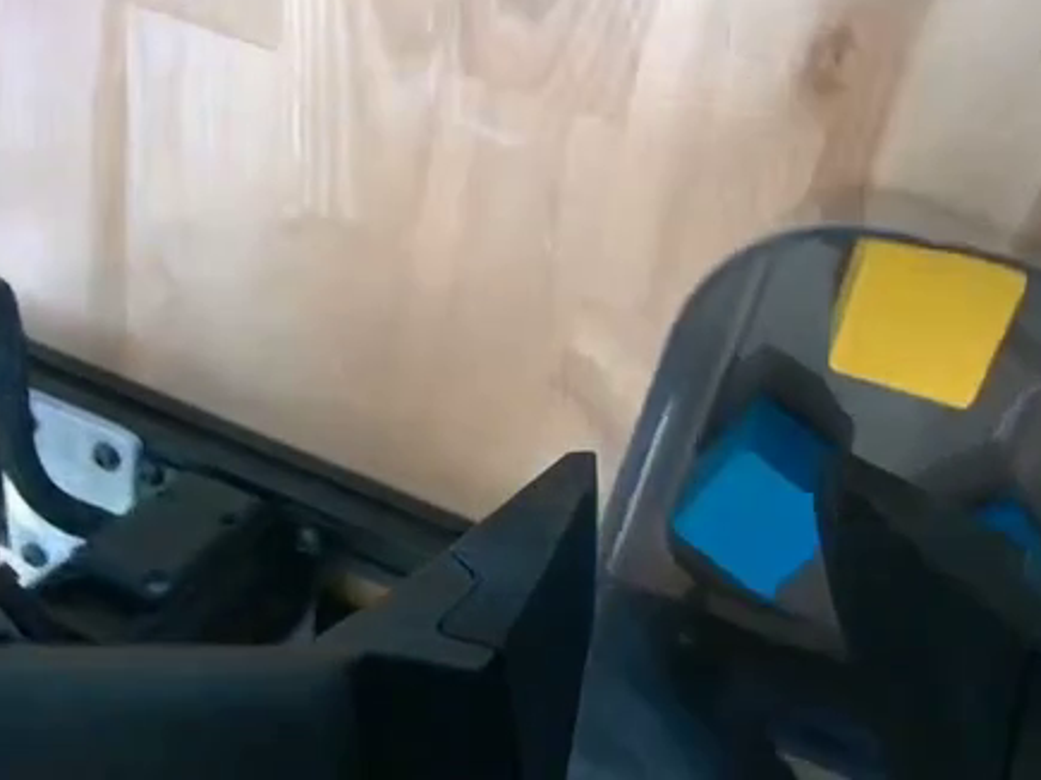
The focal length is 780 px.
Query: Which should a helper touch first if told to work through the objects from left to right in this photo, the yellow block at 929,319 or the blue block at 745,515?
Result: The blue block.
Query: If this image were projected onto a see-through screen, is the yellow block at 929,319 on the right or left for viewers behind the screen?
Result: Left.
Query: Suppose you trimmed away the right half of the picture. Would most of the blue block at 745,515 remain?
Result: No.
